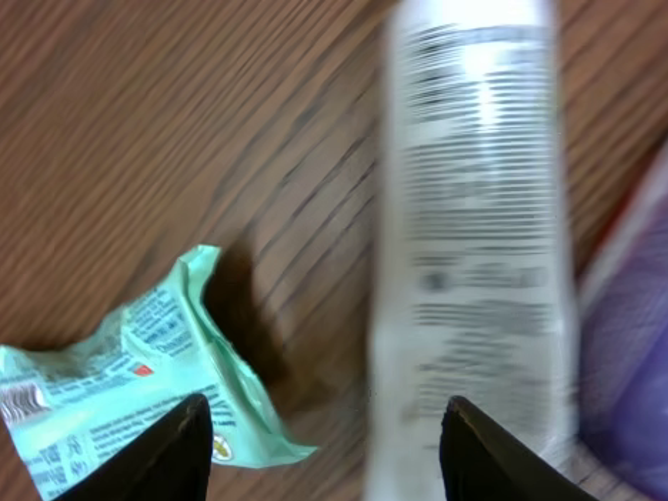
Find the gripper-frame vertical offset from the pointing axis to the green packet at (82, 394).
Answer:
down by 2.0 in
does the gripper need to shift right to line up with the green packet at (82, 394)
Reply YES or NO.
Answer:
NO
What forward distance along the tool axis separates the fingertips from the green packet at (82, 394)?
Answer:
2.6 in
